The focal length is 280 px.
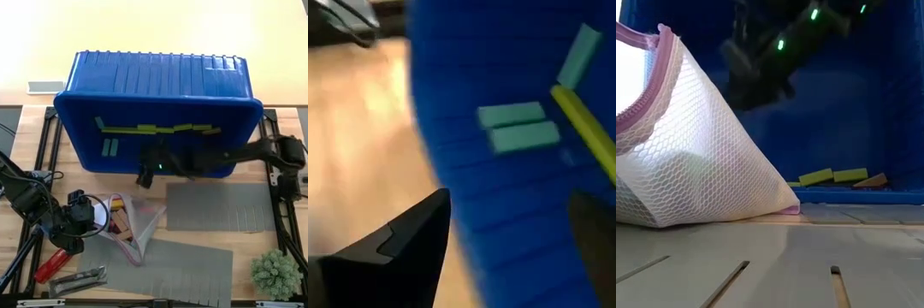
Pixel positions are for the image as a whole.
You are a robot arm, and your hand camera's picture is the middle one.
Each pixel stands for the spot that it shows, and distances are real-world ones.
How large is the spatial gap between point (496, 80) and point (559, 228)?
175 mm

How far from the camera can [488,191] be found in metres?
0.264

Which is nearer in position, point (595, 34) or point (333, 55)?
point (595, 34)

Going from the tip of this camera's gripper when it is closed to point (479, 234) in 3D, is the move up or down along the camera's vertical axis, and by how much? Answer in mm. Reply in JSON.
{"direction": "down", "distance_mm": 51}

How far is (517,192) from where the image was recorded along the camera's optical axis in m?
0.264

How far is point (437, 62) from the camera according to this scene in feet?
0.933

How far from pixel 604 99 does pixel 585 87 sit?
0.096ft

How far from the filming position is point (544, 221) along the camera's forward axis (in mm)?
249

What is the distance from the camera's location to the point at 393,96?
33.8 centimetres

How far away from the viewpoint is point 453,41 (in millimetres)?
269

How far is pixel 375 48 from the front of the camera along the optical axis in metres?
0.387

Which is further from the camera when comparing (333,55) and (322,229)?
(333,55)

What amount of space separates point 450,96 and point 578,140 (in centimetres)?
15.5

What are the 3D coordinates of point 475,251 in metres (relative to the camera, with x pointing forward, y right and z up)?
(0.231, 0.012, -0.081)

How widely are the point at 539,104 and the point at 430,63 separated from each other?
133mm

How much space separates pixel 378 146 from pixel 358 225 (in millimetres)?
84

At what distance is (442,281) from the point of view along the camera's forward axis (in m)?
0.227

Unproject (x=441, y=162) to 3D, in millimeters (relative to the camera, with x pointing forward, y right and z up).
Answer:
(275, -20, -9)

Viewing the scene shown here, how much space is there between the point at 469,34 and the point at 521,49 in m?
0.063

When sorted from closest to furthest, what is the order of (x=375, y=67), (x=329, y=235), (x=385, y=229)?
(x=385, y=229) < (x=329, y=235) < (x=375, y=67)

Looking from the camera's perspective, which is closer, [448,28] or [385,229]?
[385,229]

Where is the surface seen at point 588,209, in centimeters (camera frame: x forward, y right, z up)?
(8.4, 4.0, -1.7)

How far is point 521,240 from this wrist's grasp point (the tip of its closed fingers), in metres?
0.147

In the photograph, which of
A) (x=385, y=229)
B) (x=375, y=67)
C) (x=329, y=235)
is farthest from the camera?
(x=375, y=67)

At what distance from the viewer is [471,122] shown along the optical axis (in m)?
0.306

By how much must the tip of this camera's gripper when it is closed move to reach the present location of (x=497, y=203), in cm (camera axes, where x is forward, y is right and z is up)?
(15.0, 1.3, -2.7)

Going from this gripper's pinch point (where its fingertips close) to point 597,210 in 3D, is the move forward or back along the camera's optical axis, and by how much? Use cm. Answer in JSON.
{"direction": "back", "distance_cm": 2.8}
